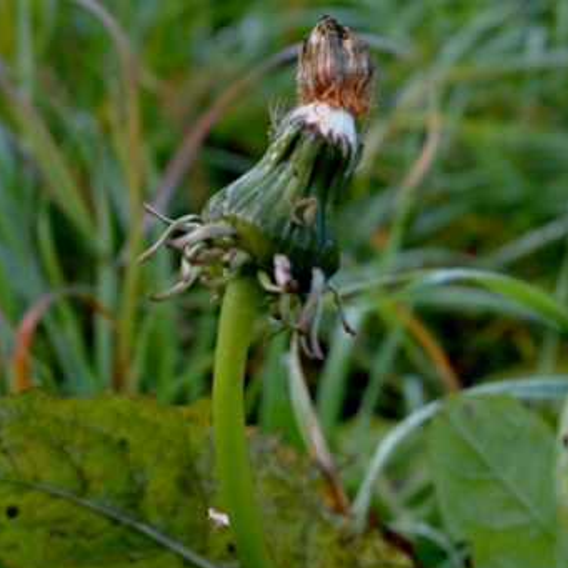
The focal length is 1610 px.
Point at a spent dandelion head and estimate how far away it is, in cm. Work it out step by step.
Location: (287, 194)
Endpoints: (220, 287), (353, 34)
Apparent size = √((353 − 220)² + (287 − 34)²) = 286 px
Real size ≈ 3.6 cm
Distance = focal length × real size / apparent size = 1610 × 3.6 / 286 = 20.3 cm
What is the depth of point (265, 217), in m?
0.199
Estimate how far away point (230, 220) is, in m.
0.200
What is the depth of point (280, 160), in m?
0.205
